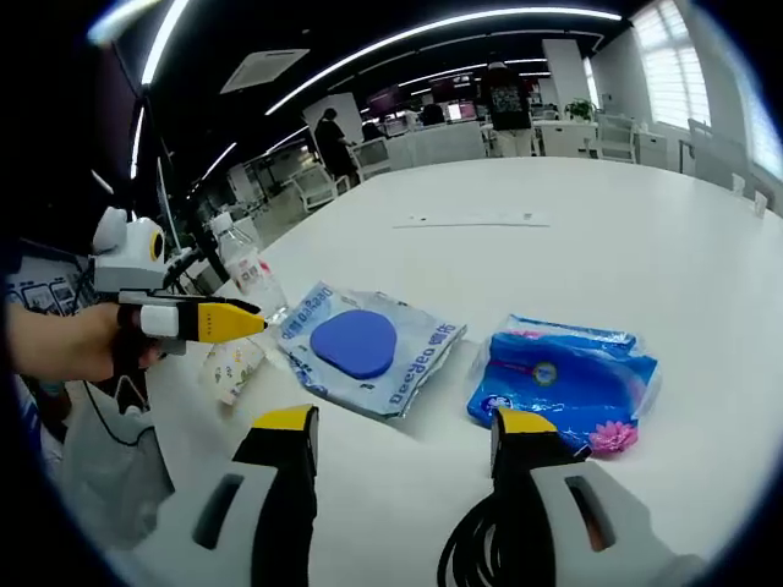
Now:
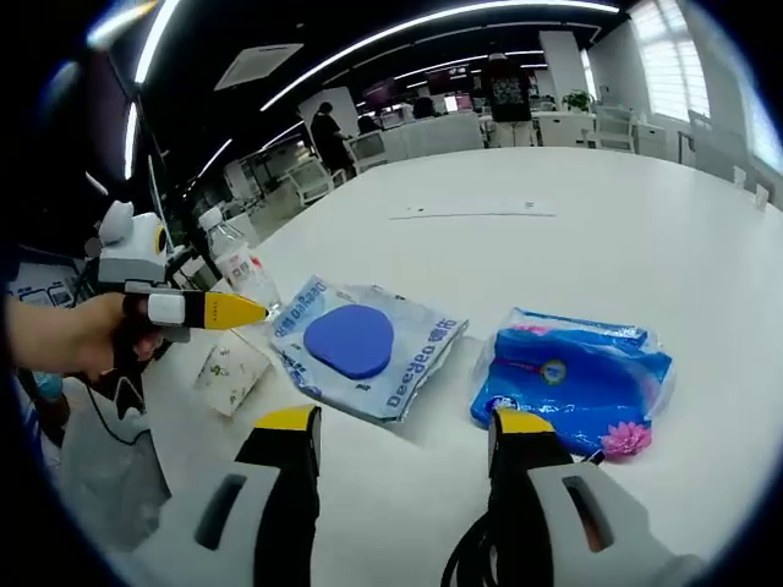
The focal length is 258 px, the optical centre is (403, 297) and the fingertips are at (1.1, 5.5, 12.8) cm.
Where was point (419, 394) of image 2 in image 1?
[420, 392]
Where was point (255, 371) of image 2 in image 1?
[261, 371]
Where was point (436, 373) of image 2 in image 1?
[435, 373]
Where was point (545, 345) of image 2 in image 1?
[538, 348]
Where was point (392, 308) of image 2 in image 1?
[395, 314]
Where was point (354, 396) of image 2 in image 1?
[358, 395]
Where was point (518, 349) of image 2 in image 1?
[512, 352]
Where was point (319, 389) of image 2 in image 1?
[326, 388]
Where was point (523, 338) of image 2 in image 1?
[517, 342]
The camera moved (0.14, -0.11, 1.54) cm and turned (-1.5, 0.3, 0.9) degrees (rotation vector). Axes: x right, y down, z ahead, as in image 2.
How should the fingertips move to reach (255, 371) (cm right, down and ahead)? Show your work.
Match in image 1: (261, 371)
Lens distortion: too large to triangulate
Depth by eye ≈ 22.9 cm
Right of the camera ≈ -15.5 cm
Down from the camera ≈ 7.7 cm
From the fingertips = (right, down, depth) - fingertips = (-15.5, 7.7, 22.9) - (1.1, 5.5, 12.8) = (-16.6, 2.2, 10.1) cm
Between the fingers? no
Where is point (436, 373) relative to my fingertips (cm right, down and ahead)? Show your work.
Match in image 1: (435, 373)
Lens distortion: small
Corrected for the turn = (435, 373) rotated by (1.5, -0.3, -0.9) degrees = (435, 365)
Shift in y = 365 - 373 = -8 px, too small to triangulate
Depth by eye ≈ 19.7 cm
Right of the camera ≈ 2.6 cm
Down from the camera ≈ 6.0 cm
From the fingertips = (right, down, depth) - fingertips = (2.6, 6.0, 19.7) - (1.1, 5.5, 12.8) = (1.5, 0.5, 6.9) cm
Between the fingers? no
